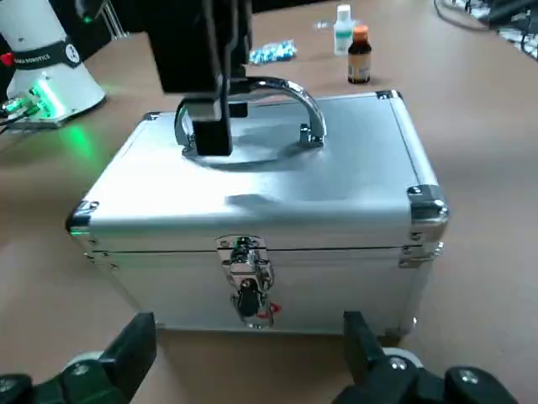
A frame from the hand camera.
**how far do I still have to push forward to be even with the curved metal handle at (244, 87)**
That'd be 0.077 m.

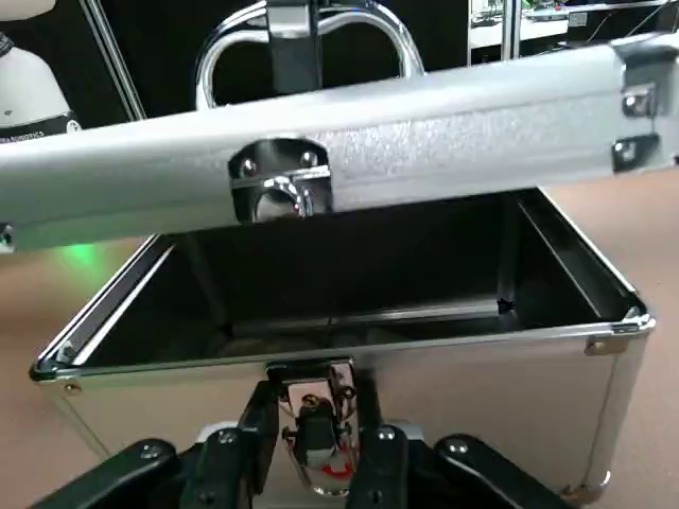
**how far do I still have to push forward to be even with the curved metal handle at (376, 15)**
That'd be 0.054 m.

